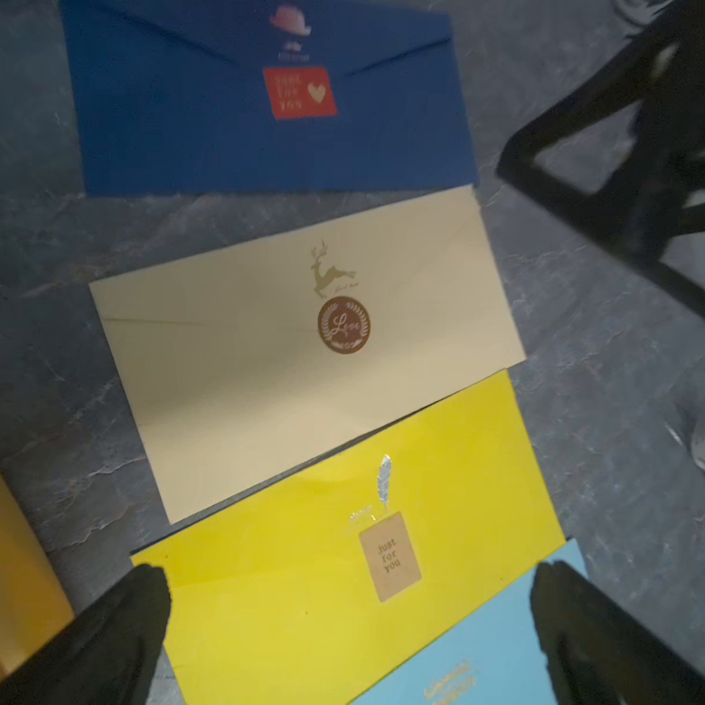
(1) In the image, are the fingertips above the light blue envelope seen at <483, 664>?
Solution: yes
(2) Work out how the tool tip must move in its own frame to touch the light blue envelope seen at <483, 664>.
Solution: right by 0.078 metres; down by 0.161 metres; forward by 0.064 metres
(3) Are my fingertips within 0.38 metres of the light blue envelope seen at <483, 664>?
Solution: yes
